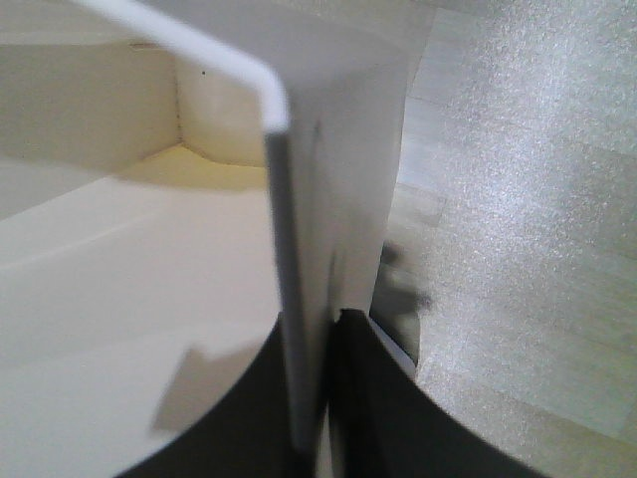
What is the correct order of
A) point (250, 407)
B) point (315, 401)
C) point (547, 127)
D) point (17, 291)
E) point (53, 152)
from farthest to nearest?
point (547, 127) > point (53, 152) > point (17, 291) > point (315, 401) > point (250, 407)

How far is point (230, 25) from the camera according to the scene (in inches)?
3.86

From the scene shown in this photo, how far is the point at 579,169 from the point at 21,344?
68.9 cm

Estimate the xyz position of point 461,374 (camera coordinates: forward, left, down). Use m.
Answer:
(0.762, -0.217, 0.234)

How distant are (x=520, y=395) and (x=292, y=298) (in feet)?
2.500

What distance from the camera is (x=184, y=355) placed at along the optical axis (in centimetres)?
22.6

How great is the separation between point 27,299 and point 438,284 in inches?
23.51

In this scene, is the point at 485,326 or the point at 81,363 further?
the point at 485,326

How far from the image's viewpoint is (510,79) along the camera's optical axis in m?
0.706

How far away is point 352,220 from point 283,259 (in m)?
0.067

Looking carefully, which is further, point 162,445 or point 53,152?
point 53,152

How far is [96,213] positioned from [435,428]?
1.098 feet

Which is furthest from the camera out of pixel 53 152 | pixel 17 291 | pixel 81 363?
pixel 53 152

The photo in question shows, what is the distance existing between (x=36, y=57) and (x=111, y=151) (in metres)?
0.119

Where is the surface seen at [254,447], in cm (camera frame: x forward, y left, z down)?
(6.4, 0.8, 2.9)

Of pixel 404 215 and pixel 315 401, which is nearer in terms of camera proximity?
pixel 315 401

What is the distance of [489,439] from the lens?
29.75 inches

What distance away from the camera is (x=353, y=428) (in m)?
0.069

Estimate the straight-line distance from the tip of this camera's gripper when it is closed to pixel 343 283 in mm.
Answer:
23

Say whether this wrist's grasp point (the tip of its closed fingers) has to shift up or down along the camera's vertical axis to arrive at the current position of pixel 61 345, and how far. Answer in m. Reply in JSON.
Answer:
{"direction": "down", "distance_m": 0.030}

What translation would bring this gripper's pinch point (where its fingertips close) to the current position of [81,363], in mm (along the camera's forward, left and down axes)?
(109, 110, 35)

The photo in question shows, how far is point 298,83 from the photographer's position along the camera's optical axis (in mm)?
74

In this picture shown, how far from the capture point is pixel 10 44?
32.5 centimetres

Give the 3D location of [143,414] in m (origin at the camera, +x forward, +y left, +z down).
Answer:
(0.223, 0.079, 0.086)

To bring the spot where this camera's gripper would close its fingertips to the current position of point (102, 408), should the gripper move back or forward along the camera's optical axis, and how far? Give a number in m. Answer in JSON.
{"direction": "forward", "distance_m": 0.094}

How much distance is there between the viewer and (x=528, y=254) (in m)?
0.720

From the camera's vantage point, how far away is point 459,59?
723 mm
